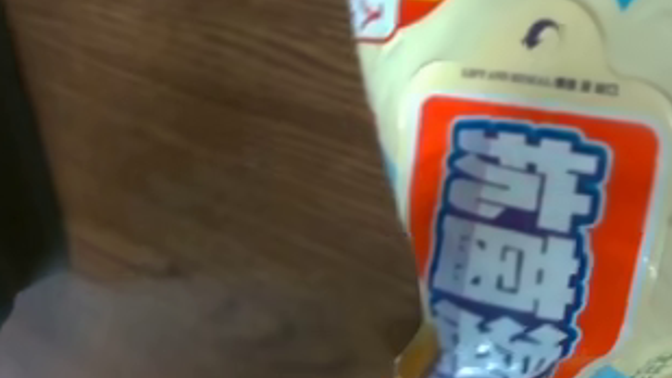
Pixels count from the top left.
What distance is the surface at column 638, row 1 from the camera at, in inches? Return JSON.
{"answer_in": 4.1}
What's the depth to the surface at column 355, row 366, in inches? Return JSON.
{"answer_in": 9.7}
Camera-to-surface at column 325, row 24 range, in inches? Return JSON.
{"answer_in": 7.9}
